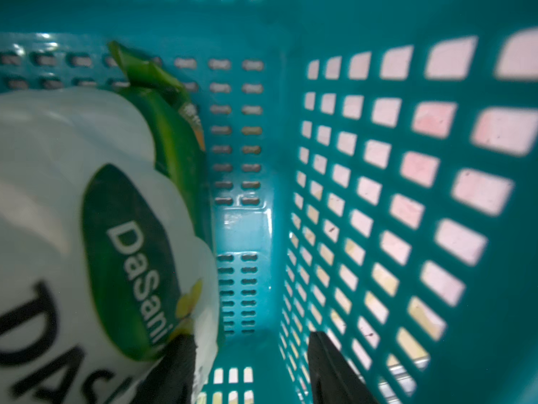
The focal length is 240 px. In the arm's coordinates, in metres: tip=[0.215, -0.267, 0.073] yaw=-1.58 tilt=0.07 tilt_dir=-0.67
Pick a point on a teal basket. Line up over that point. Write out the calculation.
Teal basket: pixel (247, 227)
Going straight down, the gripper lands at: (246, 226)
Error right in the image: about 0.001 m
Error up in the image: about -0.001 m
Image right, in the arm's axes = (cos(yaw), sin(yaw)) = (cos(-1.58), sin(-1.58)) = (-0.009, -1.000)
Image up, in the arm's axes = (-sin(yaw), cos(yaw)) = (1.000, -0.009)
Move = error right * image right + error up * image up = 0.001 * (-0.009, -1.000) + (-0.001) * (1.000, -0.009) = (-0.001, -0.001) m
Goal = tip + move = (0.215, -0.267) + (-0.001, -0.001) = (0.214, -0.268) m
Length of the move = sqrt((-0.001)^2 + (-0.001)^2) = 0.001 m
Lined up before moving (within 0.02 m)? 0.001 < 0.02, so yes
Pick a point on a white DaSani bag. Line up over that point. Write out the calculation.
White DaSani bag: pixel (23, 224)
Going straight down, the gripper lands at: (246, 226)
Error right in the image: about -0.049 m
Error up in the image: about 0.062 m
Image right, in the arm's axes = (cos(yaw), sin(yaw)) = (cos(-1.58), sin(-1.58)) = (-0.009, -1.000)
Image up, in the arm's axes = (-sin(yaw), cos(yaw)) = (1.000, -0.009)
Move = error right * image right + error up * image up = -0.049 * (-0.009, -1.000) + 0.062 * (1.000, -0.009) = (0.062, 0.048) m
Goal = tip + move = (0.215, -0.267) + (0.062, 0.048) = (0.277, -0.219) m
Length of the move = sqrt(0.062^2 + 0.048^2) = 0.078 m
Lined up before moving (within 0.02 m)? 0.078 >= 0.02, so no
